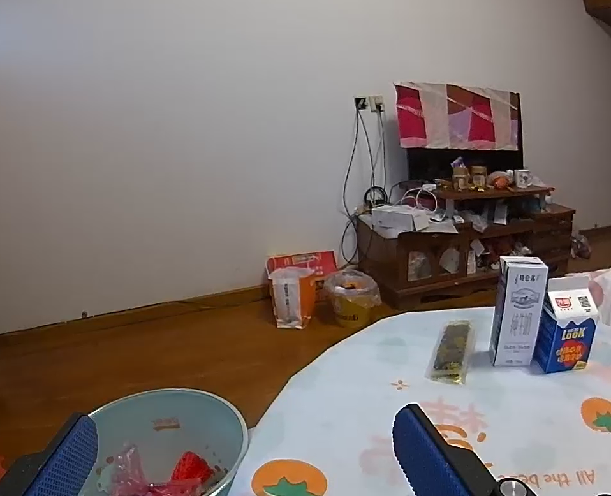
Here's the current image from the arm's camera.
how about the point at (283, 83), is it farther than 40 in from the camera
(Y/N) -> Y.
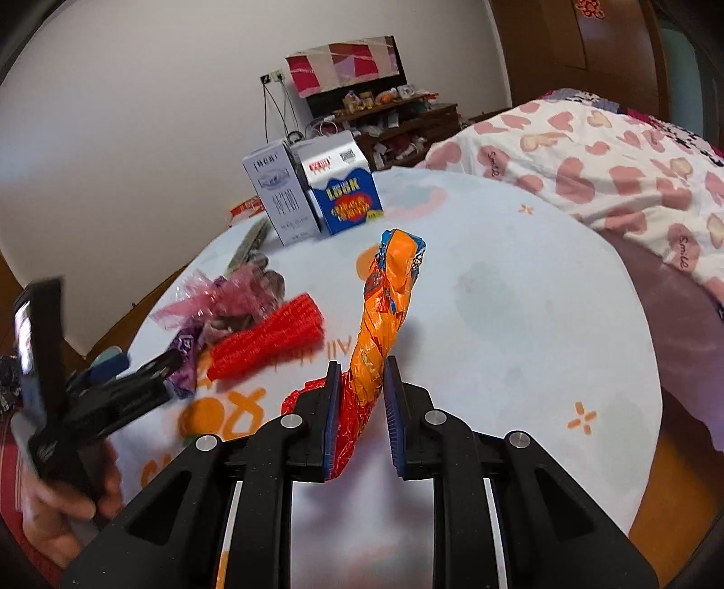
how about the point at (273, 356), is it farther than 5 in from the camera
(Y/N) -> Y.
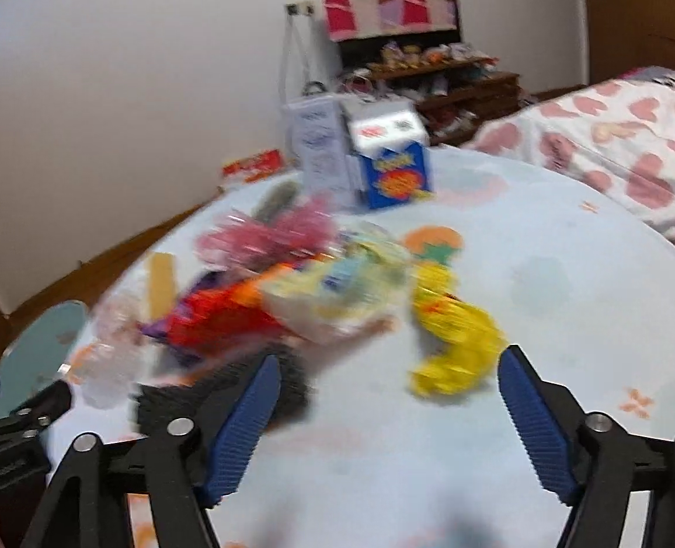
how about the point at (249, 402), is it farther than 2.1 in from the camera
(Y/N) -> Y.
